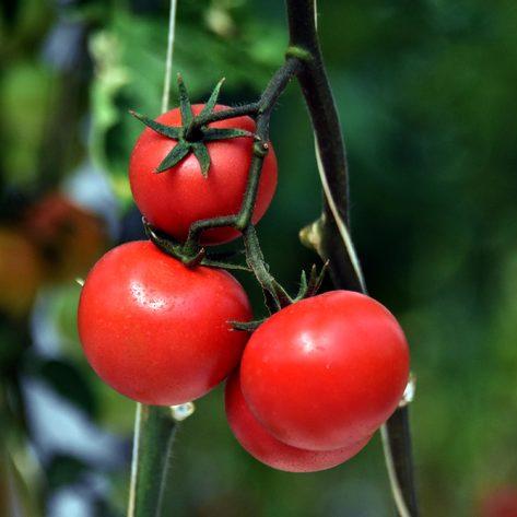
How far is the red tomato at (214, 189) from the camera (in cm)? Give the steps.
Opposite edges: (128, 180), (278, 180)
Actual span ≈ 5.8 cm
Apparent span = 278 - 128 = 150 px
Focal length ≈ 2370 px
Depth = focal length · actual span / apparent span = 2370 · 5.8 / 150 = 91.6 cm
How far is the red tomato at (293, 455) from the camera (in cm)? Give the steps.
Opposite edges: (225, 387), (359, 452)
Actual span ≈ 5.9 cm
Apparent span = √((359 - 225)² + (452 - 387)²) = 149 px
Depth = focal length · actual span / apparent span = 2370 · 5.9 / 149 = 93.8 cm
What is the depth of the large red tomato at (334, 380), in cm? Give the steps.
Opposite edges: (239, 370), (409, 370)
Actual span ≈ 6.4 cm
Apparent span = 409 - 239 = 170 px
Depth = focal length · actual span / apparent span = 2370 · 6.4 / 170 = 89.2 cm
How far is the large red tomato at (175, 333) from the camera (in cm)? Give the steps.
Opposite edges: (77, 316), (252, 316)
Actual span ≈ 6.8 cm
Apparent span = 252 - 77 = 175 px
Depth = focal length · actual span / apparent span = 2370 · 6.8 / 175 = 92.1 cm
